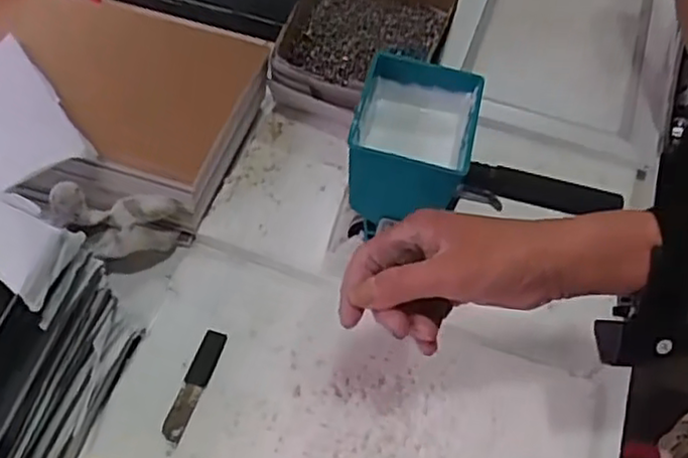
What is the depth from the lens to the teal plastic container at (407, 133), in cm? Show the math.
Edges: (373, 58), (373, 235)
Real span across the line of sight ≈ 14.5 cm
Apparent span = 235 − 58 = 177 px
Focal length ≈ 710 px
Depth = focal length × real span / apparent span = 710 × 14.5 / 177 = 58.2 cm
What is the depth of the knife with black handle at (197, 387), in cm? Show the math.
Edges: (219, 332), (168, 441)
Real span across the line of sight ≈ 10.2 cm
Apparent span = √((219 − 168)² + (441 − 332)²) = 120 px
Depth = focal length × real span / apparent span = 710 × 10.2 / 120 = 60.3 cm
